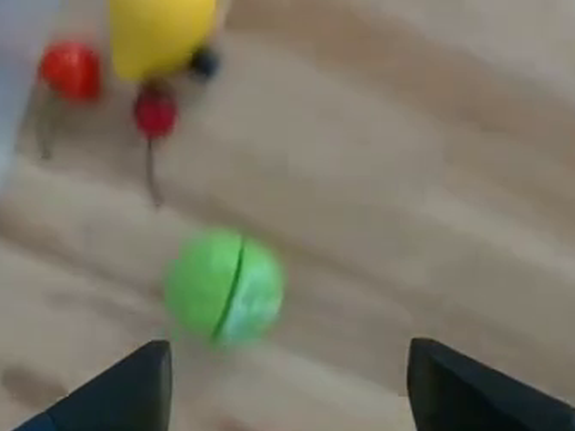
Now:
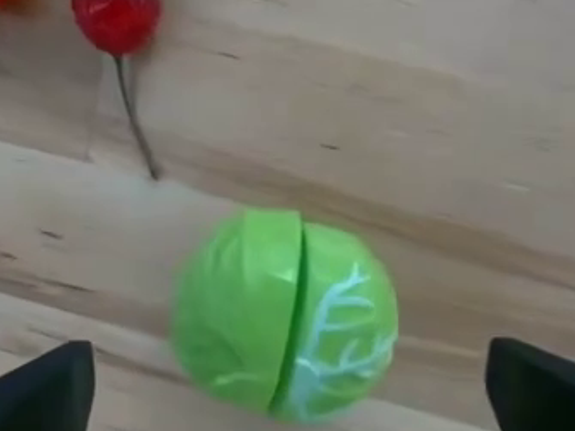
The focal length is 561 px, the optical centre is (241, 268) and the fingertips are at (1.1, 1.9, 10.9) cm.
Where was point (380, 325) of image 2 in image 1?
[274, 292]
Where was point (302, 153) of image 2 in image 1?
[239, 200]
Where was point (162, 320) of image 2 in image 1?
[150, 285]
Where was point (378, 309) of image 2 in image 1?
[274, 285]
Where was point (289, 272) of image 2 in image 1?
[232, 264]
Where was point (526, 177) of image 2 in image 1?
[347, 225]
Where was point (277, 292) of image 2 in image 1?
[225, 270]
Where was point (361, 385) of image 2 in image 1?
[261, 324]
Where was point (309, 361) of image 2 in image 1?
[238, 304]
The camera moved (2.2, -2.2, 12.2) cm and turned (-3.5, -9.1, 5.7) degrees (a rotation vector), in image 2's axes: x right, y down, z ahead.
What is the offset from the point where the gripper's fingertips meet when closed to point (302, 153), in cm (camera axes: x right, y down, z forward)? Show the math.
In image 1: (239, 200)
Lens distortion: small, but the parallax is too slight for a reliable depth
Depth ≈ 14.7 cm
Right of the camera = (x − centre x) × depth / focal length = (302 − 241) × 14.7 / 561 = 1.6 cm
Down from the camera = (y − centre y) × depth / focal length = (153 − 268) × 14.7 / 561 = -3.0 cm
Offset = (right, down, depth) − fingertips = (1.6, -3.0, 14.7) − (1.1, 1.9, 10.9) = (0.5, -4.9, 3.8) cm
Between the fingers? no
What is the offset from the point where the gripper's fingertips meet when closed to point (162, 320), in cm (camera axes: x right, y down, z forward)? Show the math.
In image 1: (150, 285)
Lens distortion: small
Without the rotation = (150, 285) rotated by (3.5, 9.1, -5.7) degrees = (240, 255)
Shift in x = 240 − 162 = 78 px
Pixels from centre = 240 − 241 = -1 px
Depth = (focal length × move right − pixels from centre × move ahead) / shift = (561 × 2.2 − (-1) × 12.2) / 78 = (1234.2 − (-12.2)) / 78 = 1246.4 / 78 = 16.0 cm
Right of the camera = (x − centre x) × depth / focal length = (162 − 241) × 16.0 / 561 = -2.3 cm
Down from the camera = (y − centre y) × depth / focal length = (320 − 268) × 16.0 / 561 = 1.5 cm
Offset = (right, down, depth) − fingertips = (-2.3, 1.5, 16.0) − (1.1, 1.9, 10.9) = (-3.4, -0.4, 5.1) cm
Between the fingers? no
